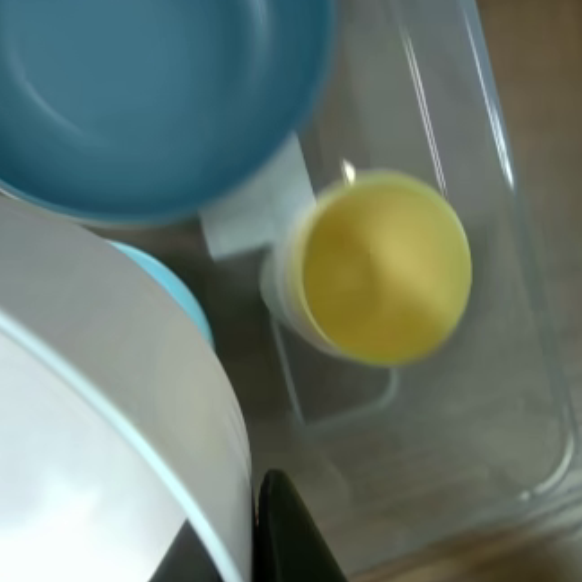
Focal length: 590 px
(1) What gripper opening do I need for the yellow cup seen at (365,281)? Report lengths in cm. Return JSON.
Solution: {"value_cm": 7.8}
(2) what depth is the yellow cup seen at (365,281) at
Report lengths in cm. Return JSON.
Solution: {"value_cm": 25.1}
